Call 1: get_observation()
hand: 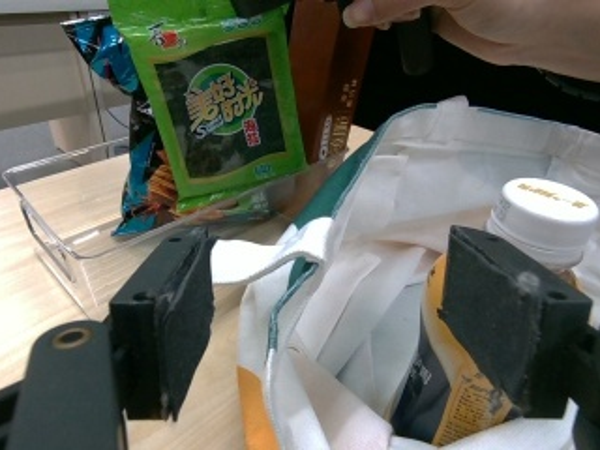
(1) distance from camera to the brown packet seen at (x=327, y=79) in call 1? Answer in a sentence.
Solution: Seen from the camera, the brown packet seen at (x=327, y=79) in call 1 lies at a depth of 32.8 centimeters.
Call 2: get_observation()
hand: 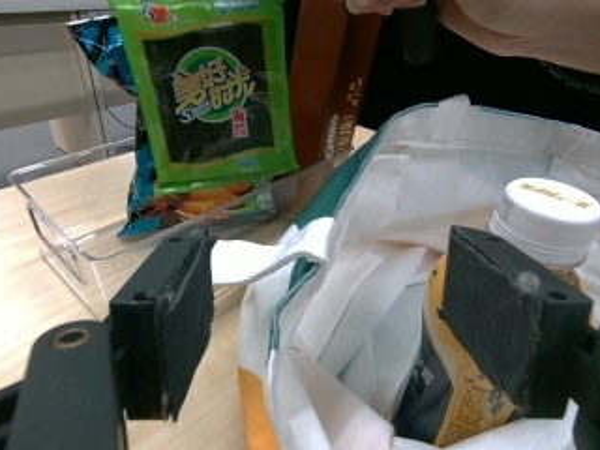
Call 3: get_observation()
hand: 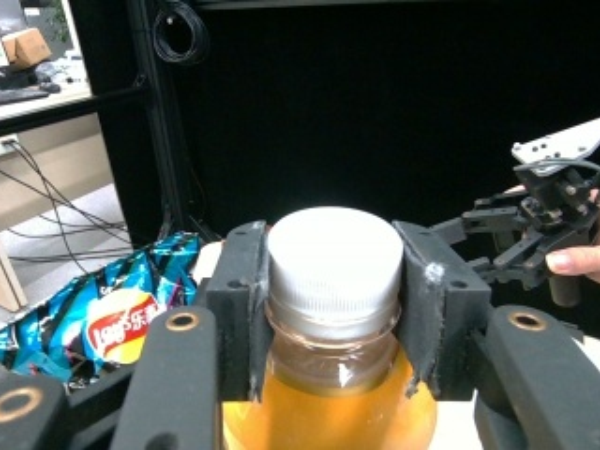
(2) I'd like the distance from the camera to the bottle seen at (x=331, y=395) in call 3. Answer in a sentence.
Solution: Judging by eye, the bottle seen at (x=331, y=395) in call 3 is 7.8 centimeters from the camera.
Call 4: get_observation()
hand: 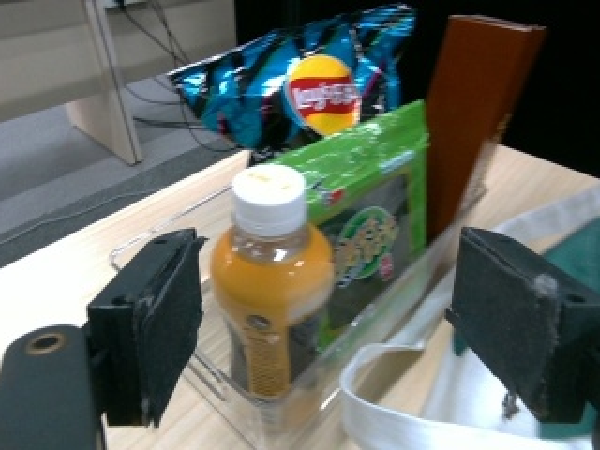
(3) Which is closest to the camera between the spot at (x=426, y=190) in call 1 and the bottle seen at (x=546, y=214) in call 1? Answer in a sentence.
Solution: The spot at (x=426, y=190) in call 1 and the bottle seen at (x=546, y=214) in call 1 differ in depth, and the closer of them is the bottle seen at (x=546, y=214) in call 1.
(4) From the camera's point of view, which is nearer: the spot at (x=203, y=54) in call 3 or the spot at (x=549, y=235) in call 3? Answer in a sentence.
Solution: Of the two, the spot at (x=203, y=54) in call 3 and the spot at (x=549, y=235) in call 3, the one nearest the camera is the spot at (x=549, y=235) in call 3.
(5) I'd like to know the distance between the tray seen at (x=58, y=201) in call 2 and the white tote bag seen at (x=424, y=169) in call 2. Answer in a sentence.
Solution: As the crow flies, the tray seen at (x=58, y=201) in call 2 to the white tote bag seen at (x=424, y=169) in call 2 is 36.7 centimeters.
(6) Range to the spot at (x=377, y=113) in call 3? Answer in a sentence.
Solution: Judging by eye, the spot at (x=377, y=113) in call 3 is 111.9 centimeters from the camera.
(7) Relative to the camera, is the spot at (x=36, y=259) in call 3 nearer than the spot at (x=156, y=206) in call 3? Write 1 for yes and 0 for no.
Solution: 0
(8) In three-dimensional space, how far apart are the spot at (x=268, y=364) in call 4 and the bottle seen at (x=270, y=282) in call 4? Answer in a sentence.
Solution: The distance of the spot at (x=268, y=364) in call 4 from the bottle seen at (x=270, y=282) in call 4 is about 5.0 centimeters.
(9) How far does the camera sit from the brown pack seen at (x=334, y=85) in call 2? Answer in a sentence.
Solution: Judging by eye, the brown pack seen at (x=334, y=85) in call 2 is 33.3 centimeters from the camera.
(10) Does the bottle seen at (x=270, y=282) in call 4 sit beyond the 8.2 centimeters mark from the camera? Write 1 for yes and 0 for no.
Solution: 1
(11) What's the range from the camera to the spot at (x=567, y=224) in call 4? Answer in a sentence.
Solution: The distance between the camera and the spot at (x=567, y=224) in call 4 comes out to 30.8 centimeters.
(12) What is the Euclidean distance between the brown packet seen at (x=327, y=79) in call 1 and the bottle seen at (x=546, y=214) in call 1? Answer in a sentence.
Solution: The distance of the brown packet seen at (x=327, y=79) in call 1 from the bottle seen at (x=546, y=214) in call 1 is about 23.8 centimeters.
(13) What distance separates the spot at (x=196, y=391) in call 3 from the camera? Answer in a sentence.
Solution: The camera is separated from the spot at (x=196, y=391) in call 3 by 5.3 centimeters.
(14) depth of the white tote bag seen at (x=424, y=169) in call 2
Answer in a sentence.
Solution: The scene depth at the white tote bag seen at (x=424, y=169) in call 2 is 29.5 centimeters.
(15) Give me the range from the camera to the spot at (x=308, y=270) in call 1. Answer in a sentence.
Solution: Judging by eye, the spot at (x=308, y=270) in call 1 is 16.1 centimeters from the camera.
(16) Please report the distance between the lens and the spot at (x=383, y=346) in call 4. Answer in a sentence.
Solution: The camera is separated from the spot at (x=383, y=346) in call 4 by 28.7 centimeters.
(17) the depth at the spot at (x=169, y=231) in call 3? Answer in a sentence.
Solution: The spot at (x=169, y=231) in call 3 lies at roughly 155.2 centimeters from the camera.
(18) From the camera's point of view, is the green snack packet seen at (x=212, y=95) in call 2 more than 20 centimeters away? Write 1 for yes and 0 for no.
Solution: 1
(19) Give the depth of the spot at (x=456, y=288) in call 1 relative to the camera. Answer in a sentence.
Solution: Seen from the camera, the spot at (x=456, y=288) in call 1 lies at a depth of 9.9 centimeters.
